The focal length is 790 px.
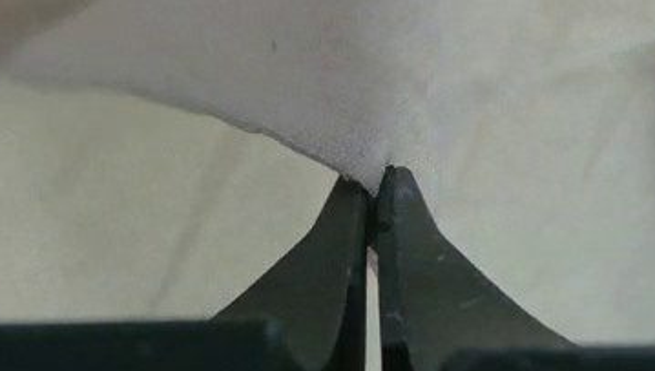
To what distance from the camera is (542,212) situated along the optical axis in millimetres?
421

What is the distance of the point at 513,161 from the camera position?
0.399 m

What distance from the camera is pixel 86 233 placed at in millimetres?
277

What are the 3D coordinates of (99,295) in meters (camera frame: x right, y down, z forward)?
(-0.078, 0.037, 0.285)

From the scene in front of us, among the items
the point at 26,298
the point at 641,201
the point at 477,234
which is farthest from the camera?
the point at 641,201

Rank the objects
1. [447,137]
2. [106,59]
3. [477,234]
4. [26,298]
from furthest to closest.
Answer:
[477,234]
[447,137]
[26,298]
[106,59]

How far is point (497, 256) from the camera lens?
404 mm

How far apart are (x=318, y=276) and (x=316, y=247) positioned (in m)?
0.011

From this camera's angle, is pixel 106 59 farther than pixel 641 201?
No

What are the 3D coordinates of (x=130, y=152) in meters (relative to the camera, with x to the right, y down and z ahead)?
(-0.068, -0.012, 0.281)

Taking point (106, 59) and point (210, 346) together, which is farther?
point (106, 59)

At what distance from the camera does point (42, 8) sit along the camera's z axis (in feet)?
0.833

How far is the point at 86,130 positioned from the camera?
0.886 feet

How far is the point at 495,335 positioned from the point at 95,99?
0.252 m

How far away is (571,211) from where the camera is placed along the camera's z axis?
435mm

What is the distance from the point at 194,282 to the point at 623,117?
0.275 metres

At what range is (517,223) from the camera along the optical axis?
409 mm

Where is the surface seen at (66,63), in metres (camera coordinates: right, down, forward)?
(-0.081, -0.039, 0.249)

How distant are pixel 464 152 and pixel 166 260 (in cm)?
15.3

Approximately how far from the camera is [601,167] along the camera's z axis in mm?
444

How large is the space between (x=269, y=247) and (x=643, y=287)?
280 mm

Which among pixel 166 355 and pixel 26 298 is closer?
pixel 166 355

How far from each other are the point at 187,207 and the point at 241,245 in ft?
0.096
